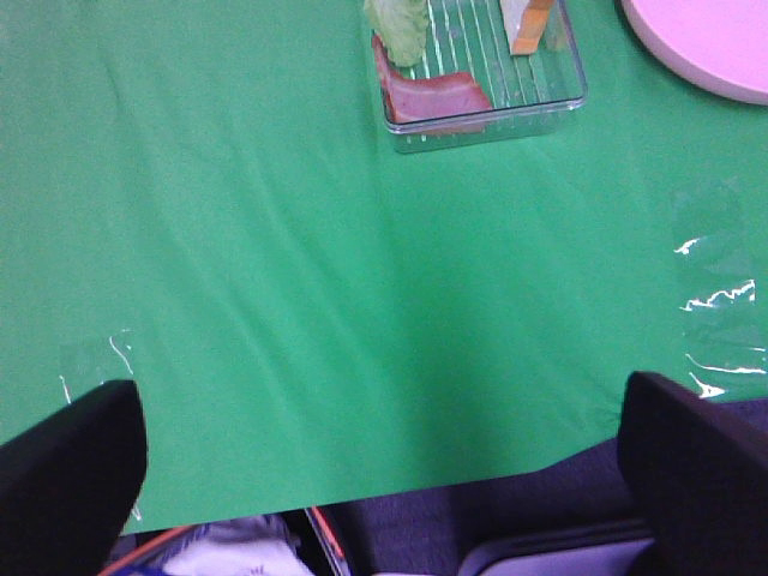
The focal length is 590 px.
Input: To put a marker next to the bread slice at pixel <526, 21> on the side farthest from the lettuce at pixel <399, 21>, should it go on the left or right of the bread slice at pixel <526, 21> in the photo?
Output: Right.
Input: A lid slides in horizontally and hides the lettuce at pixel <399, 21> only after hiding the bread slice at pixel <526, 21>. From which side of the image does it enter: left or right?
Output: Right.
